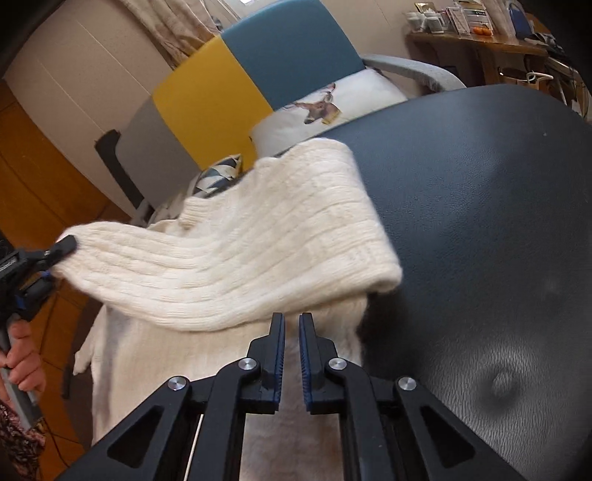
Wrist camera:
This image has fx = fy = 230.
Is it point (285, 300) or point (187, 139) that's closer to the camera? Answer in JSON.
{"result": "point (285, 300)"}

For this image, determine the depth of point (396, 192). (in centimeters) A rough figure will do. Answer in JSON.
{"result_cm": 16}

Which object lies further away from the lens, point (447, 400) or point (149, 246)? Answer in JSON.
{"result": "point (149, 246)"}

What depth does the camera see point (118, 202) at, in centimeters? A rough figure will do. Answer in JSON.
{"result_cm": 125}

How far is point (331, 356) from me, looking through this camera, in centimeters? A rough figure will do. Answer in JSON.
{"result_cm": 8}

How far off is point (149, 246) from point (285, 300), in centimeters? A rough figure will do. Answer in JSON.
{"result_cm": 15}

Estimate how far point (331, 356) lies from point (447, 400) in the physical scene. (in centimeters) A rough figure will do. Answer in JSON.
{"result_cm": 7}

